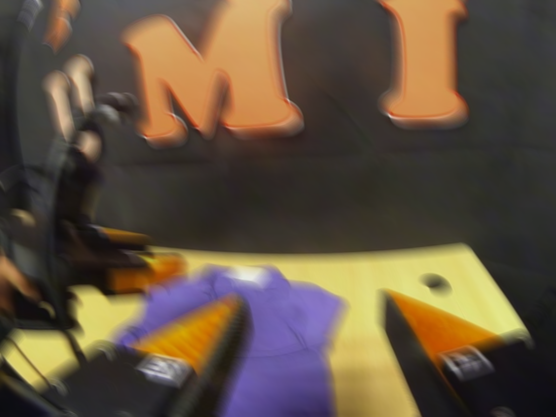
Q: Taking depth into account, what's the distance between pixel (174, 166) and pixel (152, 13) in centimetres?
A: About 38.6 centimeters
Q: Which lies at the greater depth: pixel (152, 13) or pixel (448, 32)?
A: Pixel (152, 13)
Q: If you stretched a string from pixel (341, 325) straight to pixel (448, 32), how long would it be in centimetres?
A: About 62.9 centimeters
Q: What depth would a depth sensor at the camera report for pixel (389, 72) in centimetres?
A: About 37.3 centimeters
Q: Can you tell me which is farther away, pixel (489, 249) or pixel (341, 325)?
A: Pixel (489, 249)
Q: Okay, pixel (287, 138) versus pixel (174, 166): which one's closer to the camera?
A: Pixel (287, 138)
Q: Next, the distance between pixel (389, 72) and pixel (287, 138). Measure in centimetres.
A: About 22.8 centimeters
